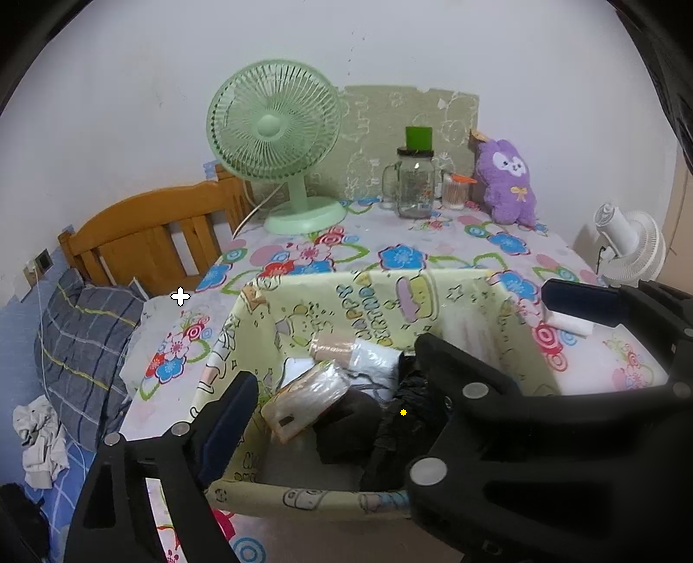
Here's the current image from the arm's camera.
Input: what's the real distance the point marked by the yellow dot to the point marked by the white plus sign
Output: roughly 547 millimetres
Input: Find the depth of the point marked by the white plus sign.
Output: roughly 501 millimetres
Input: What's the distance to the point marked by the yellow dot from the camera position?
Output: roughly 135 millimetres
